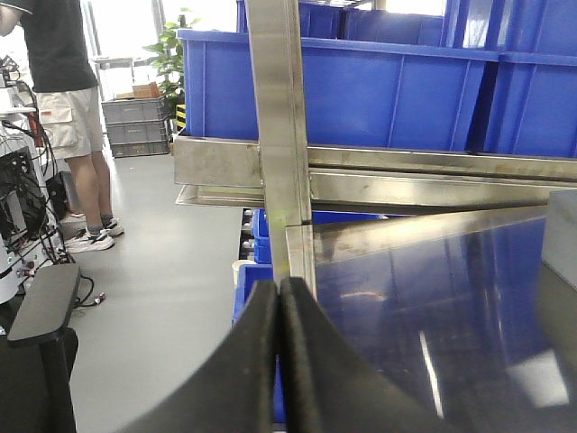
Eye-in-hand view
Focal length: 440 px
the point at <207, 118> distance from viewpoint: 70.2 cm
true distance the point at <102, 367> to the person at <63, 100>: 124.0 cm
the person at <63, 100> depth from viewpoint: 210.8 cm
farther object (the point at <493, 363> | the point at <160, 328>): the point at <160, 328>
